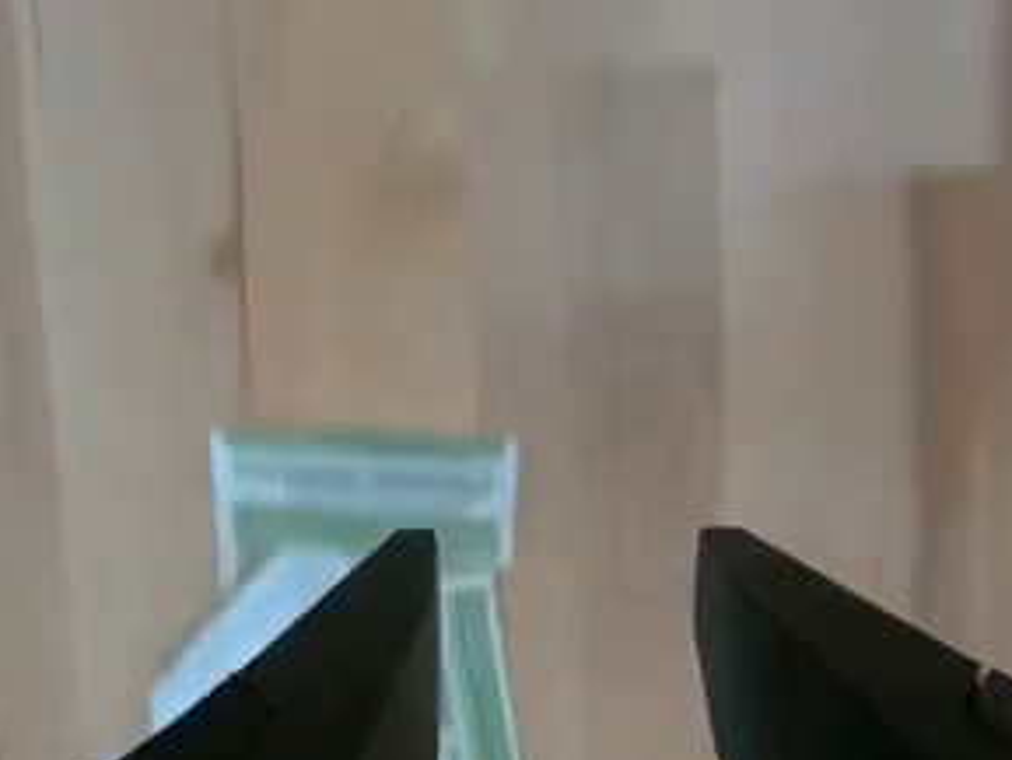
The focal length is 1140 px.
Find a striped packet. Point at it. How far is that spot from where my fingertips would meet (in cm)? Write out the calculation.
Where the fingertips would meet: at (596, 598), depth ≈ 10.9 cm
Striped packet: at (323, 488), depth ≈ 21.5 cm
Ahead = object depth - fingertip depth = 21.5 - 10.9 = 10.6 cm
Right of the fingertips ≈ -4.1 cm
Down from the fingertips ≈ -0.3 cm
Straight-line distance = √(ahead² + right² + down²) = √(10.6² + (-4.1)² + (-0.3)²) = 11.4 cm
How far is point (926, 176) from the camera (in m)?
0.182
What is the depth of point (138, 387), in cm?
22.2
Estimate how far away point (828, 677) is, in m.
0.076
